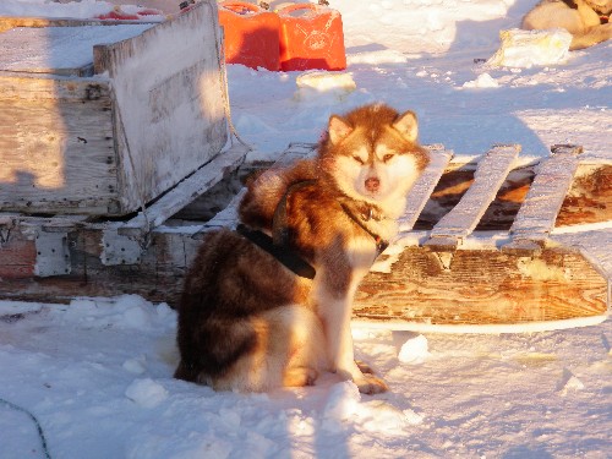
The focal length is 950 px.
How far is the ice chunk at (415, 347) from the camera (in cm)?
417.2
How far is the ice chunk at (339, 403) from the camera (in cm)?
350.4
